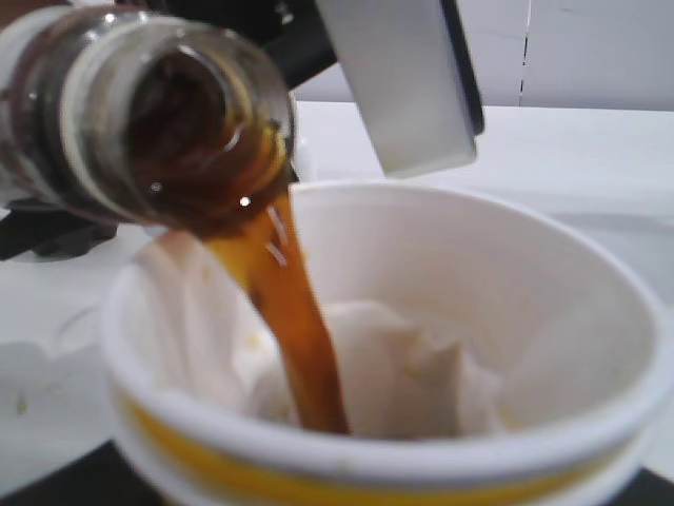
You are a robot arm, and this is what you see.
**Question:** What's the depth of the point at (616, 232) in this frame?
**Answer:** 318 millimetres

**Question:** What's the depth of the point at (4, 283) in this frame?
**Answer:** 308 millimetres

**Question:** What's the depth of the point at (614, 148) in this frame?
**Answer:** 440 millimetres

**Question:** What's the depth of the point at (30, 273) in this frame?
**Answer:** 313 millimetres

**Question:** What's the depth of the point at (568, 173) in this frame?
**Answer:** 401 millimetres

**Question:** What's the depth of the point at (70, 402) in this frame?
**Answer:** 215 millimetres

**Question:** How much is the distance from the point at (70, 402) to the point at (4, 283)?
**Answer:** 133 millimetres

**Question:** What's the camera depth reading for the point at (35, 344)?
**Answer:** 252 millimetres

